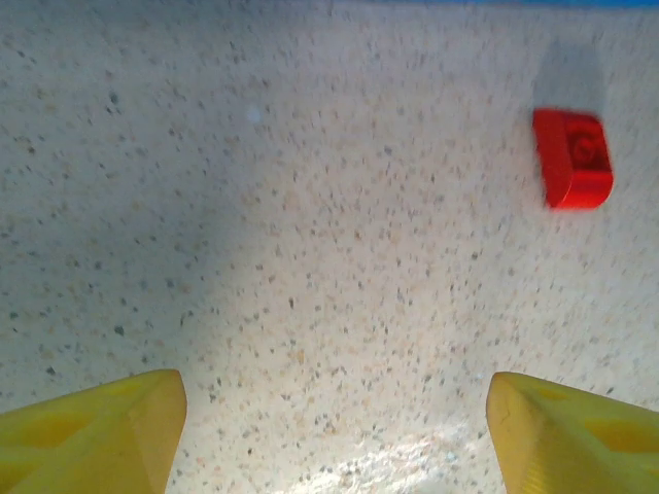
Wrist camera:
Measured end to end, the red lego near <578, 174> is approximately 5.8cm.
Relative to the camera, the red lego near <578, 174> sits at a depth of 22.1cm.
